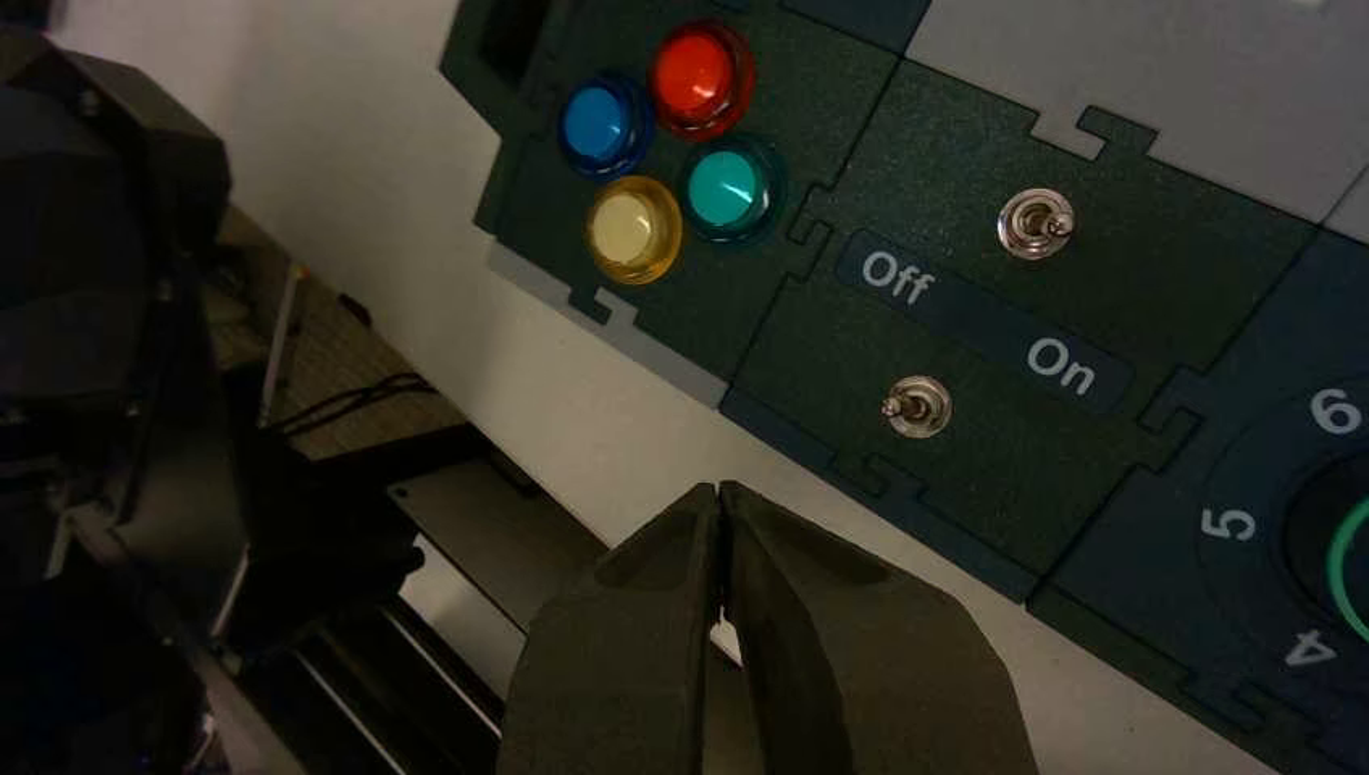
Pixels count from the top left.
Please work out how wide the bottom switch near (916, 406) is. Measure in m.

The bottom switch near (916, 406) measures 0.017 metres across.

